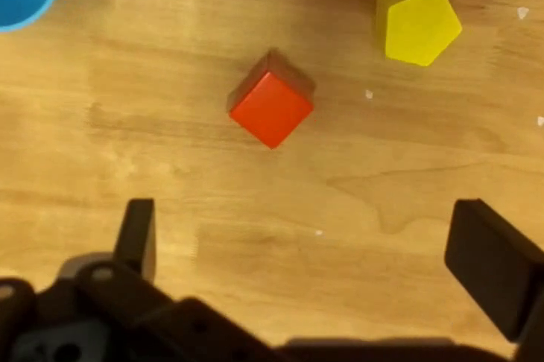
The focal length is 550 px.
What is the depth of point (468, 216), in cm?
15.0
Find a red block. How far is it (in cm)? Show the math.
Location: (271, 106)
Endpoints: (247, 130), (299, 70)
Apparent size = sqrt((299 - 247)^2 + (130 - 70)^2) = 79 px
Actual size ≈ 4.9 cm
Distance = focal length * actual size / apparent size = 550 * 4.9 / 79 = 34.1 cm
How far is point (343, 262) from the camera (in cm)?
39.2
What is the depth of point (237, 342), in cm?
8.7
